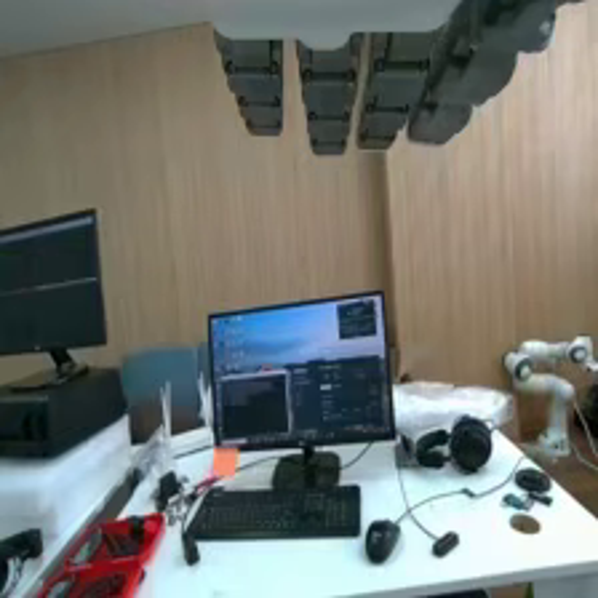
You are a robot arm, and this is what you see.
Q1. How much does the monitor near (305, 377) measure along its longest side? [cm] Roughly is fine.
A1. 52 cm

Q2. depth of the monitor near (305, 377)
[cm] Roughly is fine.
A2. 109 cm

